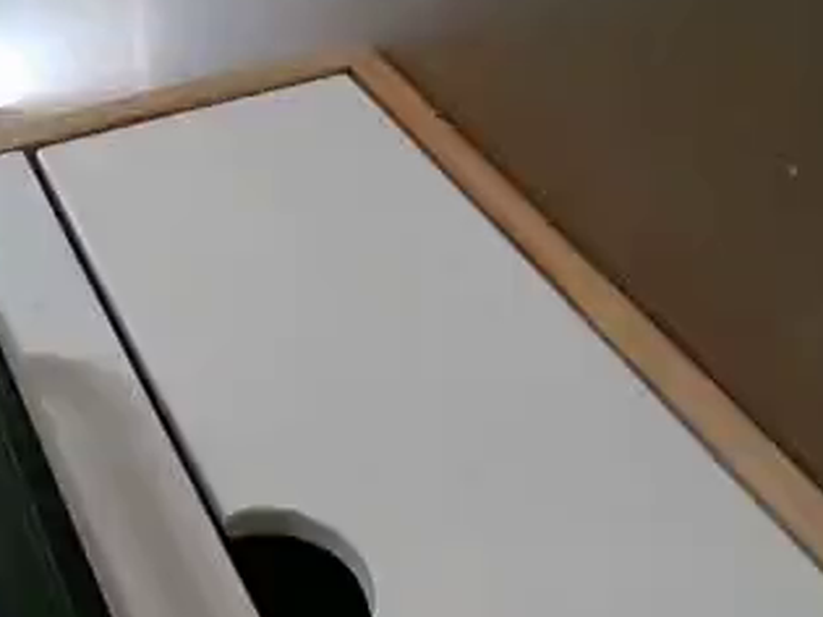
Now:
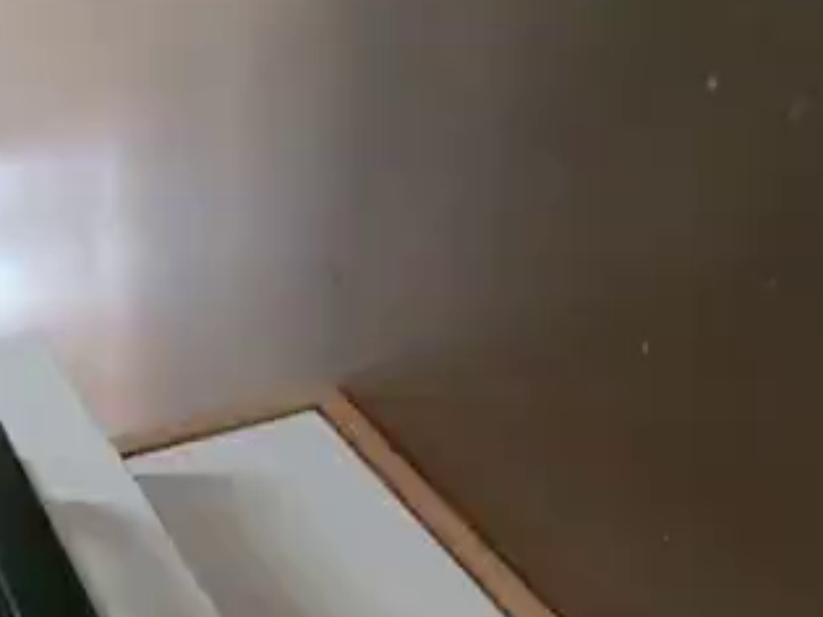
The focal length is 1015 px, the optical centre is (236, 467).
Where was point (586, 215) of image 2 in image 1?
out of view
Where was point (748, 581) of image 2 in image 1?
out of view
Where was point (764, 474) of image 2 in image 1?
out of view
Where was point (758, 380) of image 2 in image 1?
out of view
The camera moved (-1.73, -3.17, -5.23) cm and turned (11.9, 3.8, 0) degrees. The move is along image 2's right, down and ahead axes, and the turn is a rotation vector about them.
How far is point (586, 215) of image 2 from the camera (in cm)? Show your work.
In image 1: out of view, so can't triangulate
Depth: about 24.6 cm
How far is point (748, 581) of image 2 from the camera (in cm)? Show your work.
In image 1: out of view, so can't triangulate
Depth: about 23.0 cm
